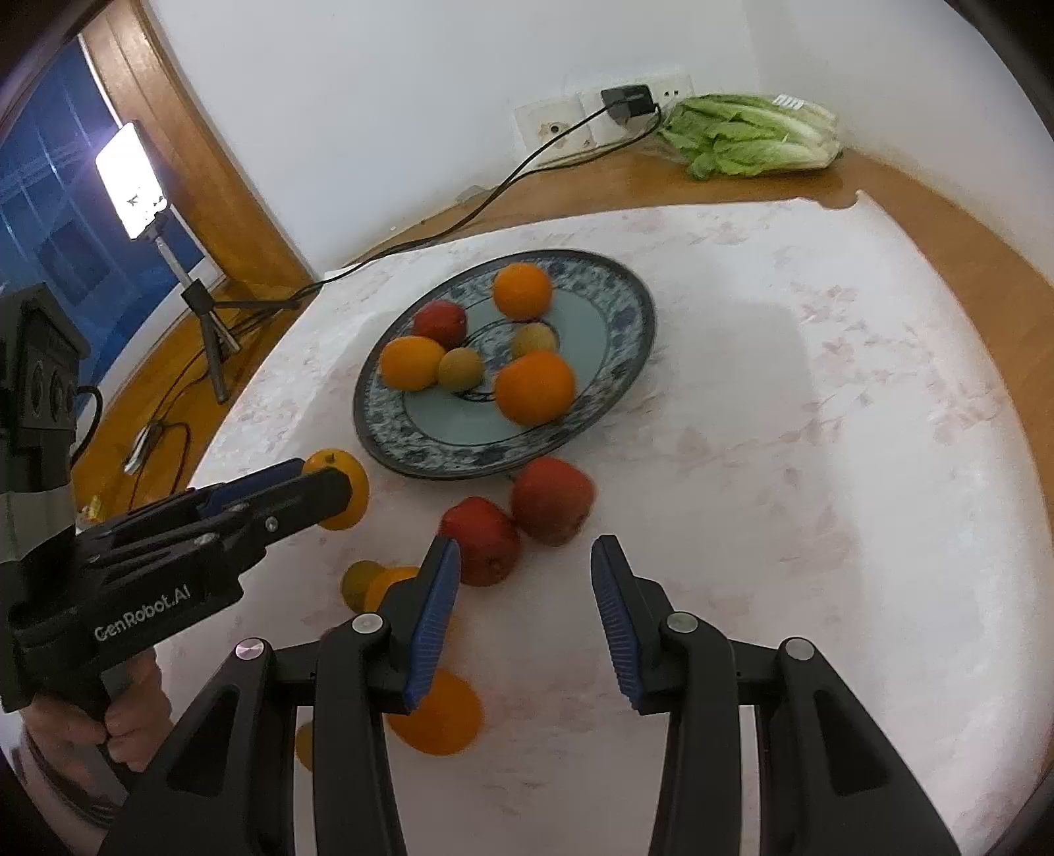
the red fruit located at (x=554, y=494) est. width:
2.9cm
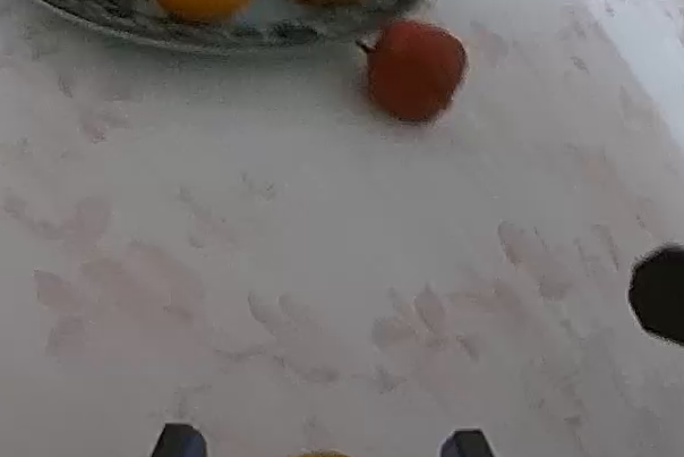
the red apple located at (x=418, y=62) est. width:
2.9cm
